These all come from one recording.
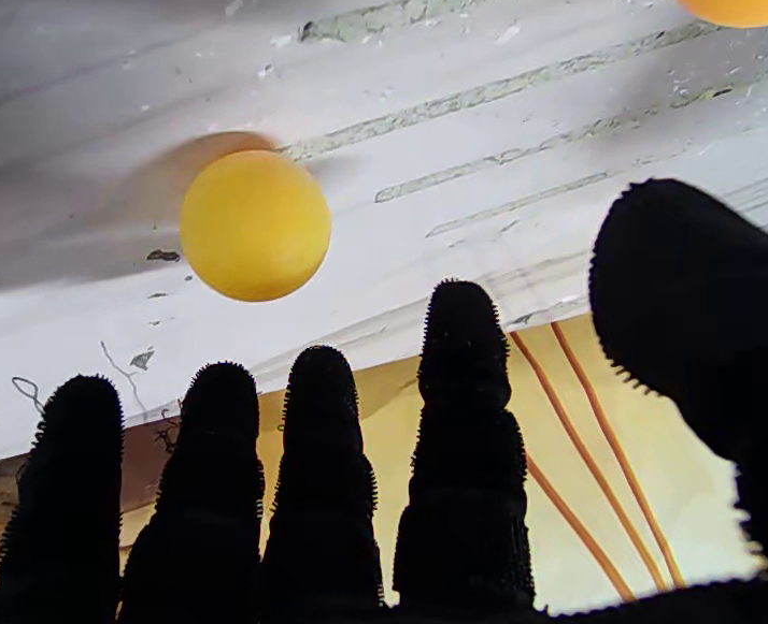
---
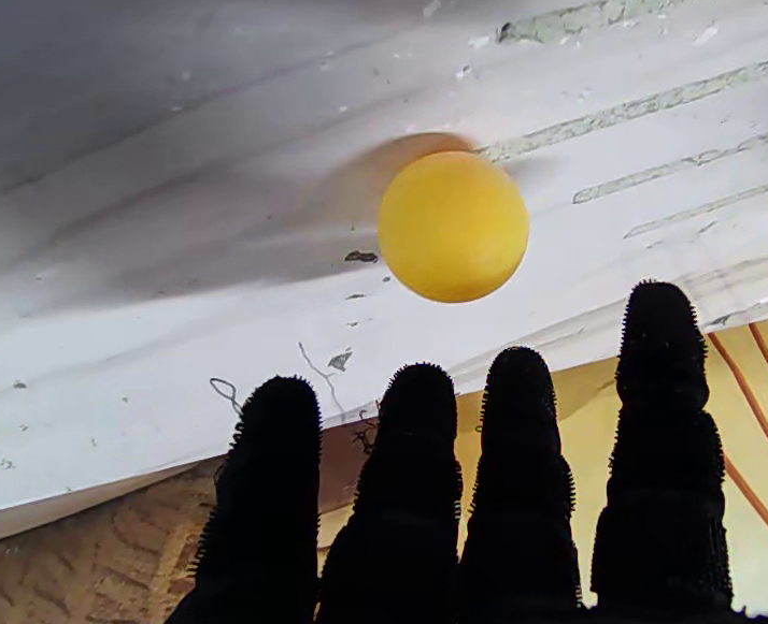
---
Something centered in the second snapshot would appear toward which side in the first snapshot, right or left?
Left.

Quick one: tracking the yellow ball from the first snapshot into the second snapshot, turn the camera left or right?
Right.

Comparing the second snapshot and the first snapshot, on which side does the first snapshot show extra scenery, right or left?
Right.

